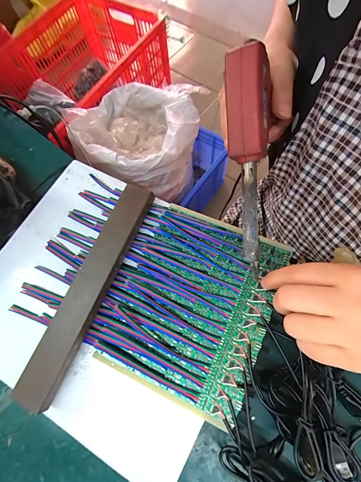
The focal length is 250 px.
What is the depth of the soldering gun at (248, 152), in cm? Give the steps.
Endpoints: (242, 45), (257, 277)
Physical span ~ 18.8 cm
Span in pixels = sqrt((257 - 242)**2 + (277 - 45)**2) = 232 px
Distance from the camera = focal length * physical span / span in pixels = 250 * 18.8 / 232 = 20.3 cm
